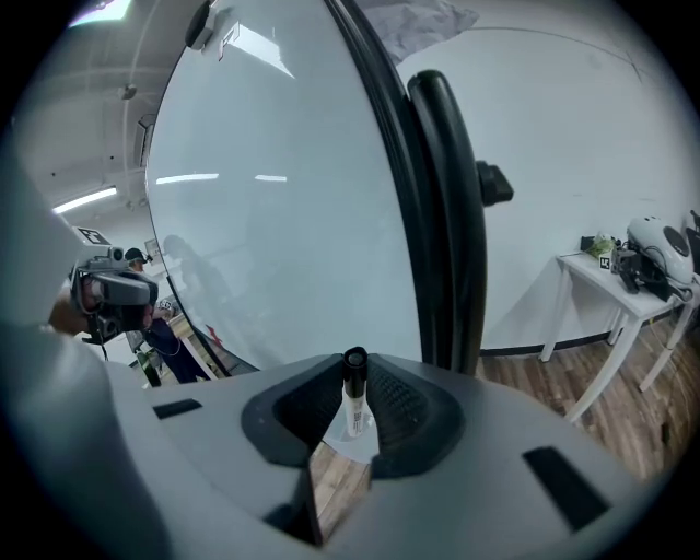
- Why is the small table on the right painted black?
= The small table on the right is actually white, not black.
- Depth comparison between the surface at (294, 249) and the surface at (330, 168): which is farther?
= surface at (294, 249)
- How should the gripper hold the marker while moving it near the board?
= Keep a firm but gentle grip around its body so it doesn't slip or turn, and avoid bumping the board's frame.
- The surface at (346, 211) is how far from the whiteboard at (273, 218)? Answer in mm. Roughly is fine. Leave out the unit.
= 72
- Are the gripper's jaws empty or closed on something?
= They are closed on a marker with a black end and a white body.
